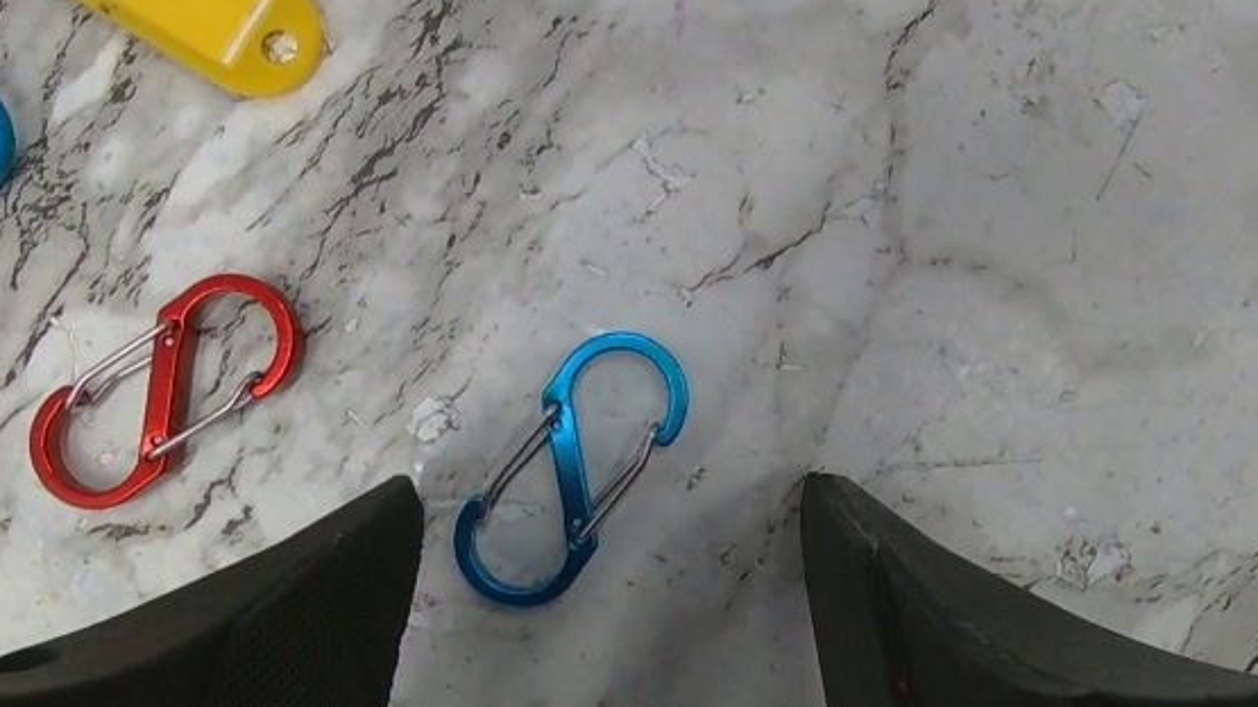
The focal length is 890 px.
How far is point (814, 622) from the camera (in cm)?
14.0
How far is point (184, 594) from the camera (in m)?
0.09
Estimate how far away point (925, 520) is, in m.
0.15
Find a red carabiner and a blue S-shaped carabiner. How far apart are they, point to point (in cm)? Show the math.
Red carabiner: pixel (175, 334), depth ≈ 14.7 cm
Blue S-shaped carabiner: pixel (558, 431), depth ≈ 15.1 cm
Gap across the image ≈ 6.6 cm
Depth gap = 15.1 - 14.7 = 0.4 cm
Total distance = √(gap across the image² + depth gap²) = √(6.6² + 0.4²) = 6.6 cm
